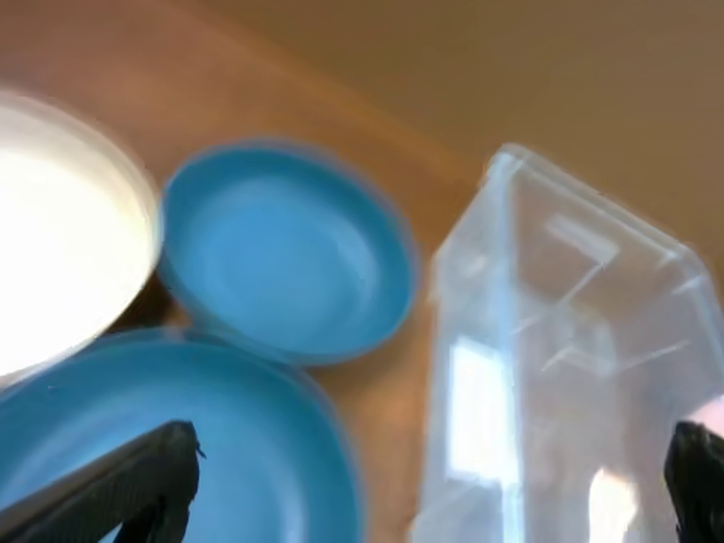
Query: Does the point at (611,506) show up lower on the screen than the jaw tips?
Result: Yes.
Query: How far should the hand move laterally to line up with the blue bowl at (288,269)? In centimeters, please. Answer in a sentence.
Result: The horizontal offset in the image from the tool tip to the blue bowl at (288,269) is 12.4 centimetres to the left.
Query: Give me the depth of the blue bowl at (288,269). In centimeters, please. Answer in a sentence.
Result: The blue bowl at (288,269) is at a depth of 41.0 centimetres.
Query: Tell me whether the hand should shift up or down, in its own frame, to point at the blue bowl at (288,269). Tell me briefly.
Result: Move the gripper down.
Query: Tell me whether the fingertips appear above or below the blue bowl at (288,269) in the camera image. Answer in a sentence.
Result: The fingertips appear below the blue bowl at (288,269) in the camera image.
